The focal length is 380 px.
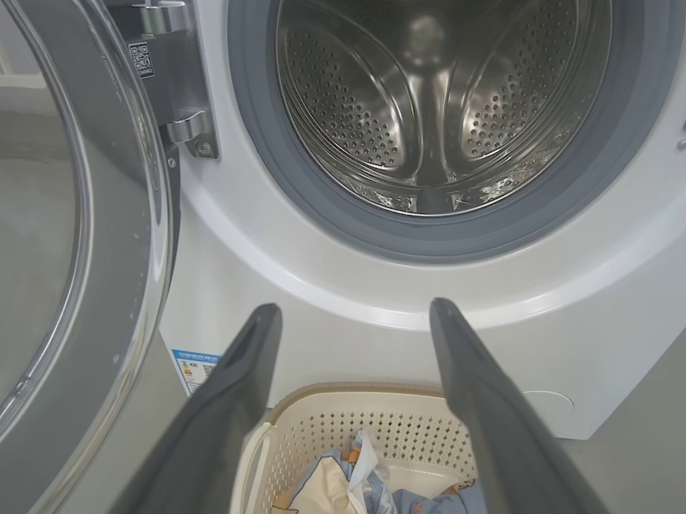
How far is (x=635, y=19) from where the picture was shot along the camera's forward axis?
236mm

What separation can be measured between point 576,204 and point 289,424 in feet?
1.220

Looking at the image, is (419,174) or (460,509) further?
(419,174)

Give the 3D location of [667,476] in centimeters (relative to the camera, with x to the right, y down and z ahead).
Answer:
(43.7, 29.8, 47.7)

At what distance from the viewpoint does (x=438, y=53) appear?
521 mm

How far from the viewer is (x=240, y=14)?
255 millimetres

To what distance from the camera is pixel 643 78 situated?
0.814 ft

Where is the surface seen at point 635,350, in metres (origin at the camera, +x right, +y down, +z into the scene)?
(0.318, 0.103, 0.391)

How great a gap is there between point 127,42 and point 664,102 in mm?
373

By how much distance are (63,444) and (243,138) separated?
234 millimetres

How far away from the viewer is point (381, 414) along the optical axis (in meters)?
0.462

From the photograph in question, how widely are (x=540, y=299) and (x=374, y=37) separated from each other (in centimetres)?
41.4

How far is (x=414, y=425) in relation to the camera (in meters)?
0.465

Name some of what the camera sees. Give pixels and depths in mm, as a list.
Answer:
- basket (334, 429): 473 mm

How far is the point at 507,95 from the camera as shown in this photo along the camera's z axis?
559mm

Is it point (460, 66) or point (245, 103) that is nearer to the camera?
point (245, 103)

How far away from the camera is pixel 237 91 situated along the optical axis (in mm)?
289

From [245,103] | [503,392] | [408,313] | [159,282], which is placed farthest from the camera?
[408,313]
